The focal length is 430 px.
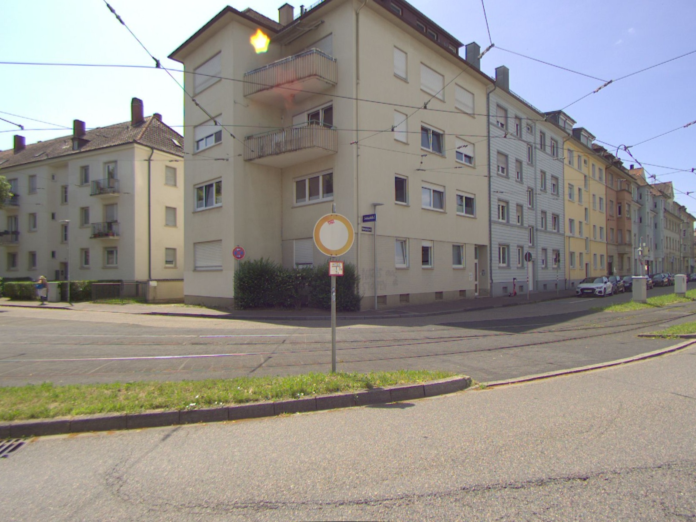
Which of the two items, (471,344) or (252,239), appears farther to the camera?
(252,239)

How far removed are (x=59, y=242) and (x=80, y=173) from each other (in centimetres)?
573

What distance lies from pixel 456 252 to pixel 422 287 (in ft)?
15.2

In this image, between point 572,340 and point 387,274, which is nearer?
point 572,340

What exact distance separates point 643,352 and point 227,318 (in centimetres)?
1228

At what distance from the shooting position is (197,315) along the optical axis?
53.7 ft

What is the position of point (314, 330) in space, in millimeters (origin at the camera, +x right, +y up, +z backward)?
(-896, -1815, -11590)

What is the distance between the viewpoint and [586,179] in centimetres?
4442

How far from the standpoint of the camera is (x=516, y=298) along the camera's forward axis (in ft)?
82.4

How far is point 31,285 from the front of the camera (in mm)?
27131

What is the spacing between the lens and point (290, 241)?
21.6 m

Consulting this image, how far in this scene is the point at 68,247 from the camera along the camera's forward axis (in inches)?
1250

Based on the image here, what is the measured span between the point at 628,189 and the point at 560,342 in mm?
60558

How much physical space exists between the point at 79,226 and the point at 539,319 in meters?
31.2

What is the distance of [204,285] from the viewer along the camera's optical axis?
2183 cm

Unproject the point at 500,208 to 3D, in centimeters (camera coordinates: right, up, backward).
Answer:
(1080, 356, -3036)

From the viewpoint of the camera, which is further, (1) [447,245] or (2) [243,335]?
(1) [447,245]

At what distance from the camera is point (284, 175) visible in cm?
2194

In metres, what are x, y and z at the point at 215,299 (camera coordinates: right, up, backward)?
(-6.51, -1.83, -21.05)

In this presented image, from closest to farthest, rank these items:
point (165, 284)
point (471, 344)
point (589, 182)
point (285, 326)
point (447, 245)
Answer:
point (471, 344) < point (285, 326) < point (447, 245) < point (165, 284) < point (589, 182)

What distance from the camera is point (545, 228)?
35.4 m

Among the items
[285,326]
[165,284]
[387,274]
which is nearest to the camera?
[285,326]

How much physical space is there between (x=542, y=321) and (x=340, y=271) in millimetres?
8093
